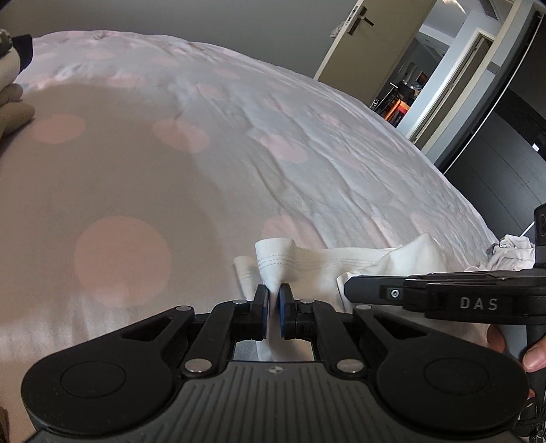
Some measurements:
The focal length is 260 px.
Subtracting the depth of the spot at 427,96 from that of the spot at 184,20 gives -55.8 inches.
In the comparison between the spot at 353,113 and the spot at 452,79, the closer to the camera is the spot at 353,113.
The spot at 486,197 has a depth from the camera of 53.9 inches.
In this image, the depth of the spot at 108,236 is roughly 6.2 inches.
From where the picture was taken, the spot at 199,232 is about 7.9 inches away.
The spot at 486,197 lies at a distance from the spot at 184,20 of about 89.9 inches.
